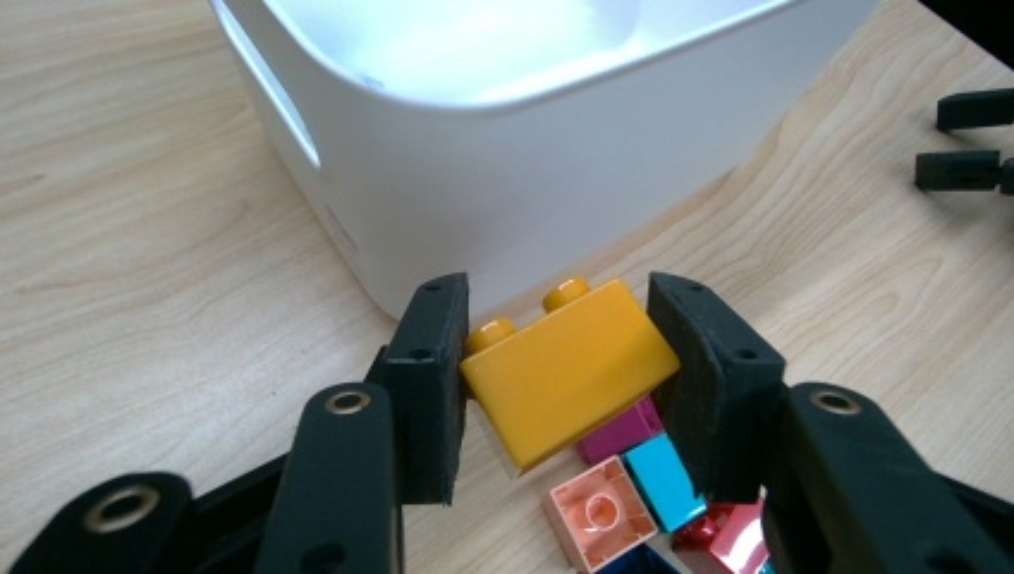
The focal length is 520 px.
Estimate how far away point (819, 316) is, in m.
0.279
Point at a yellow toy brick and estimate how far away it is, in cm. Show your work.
Position in the image: (570, 369)
Edge pixels: (488, 419), (654, 324)
Size in pixels = √((654 − 488)² + (419 − 324)²) = 191 px
Real size ≈ 3.4 cm
Depth = focal length × real size / size in pixels = 520 × 3.4 / 191 = 9.3 cm
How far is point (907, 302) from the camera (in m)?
0.292
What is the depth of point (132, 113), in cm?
26.9
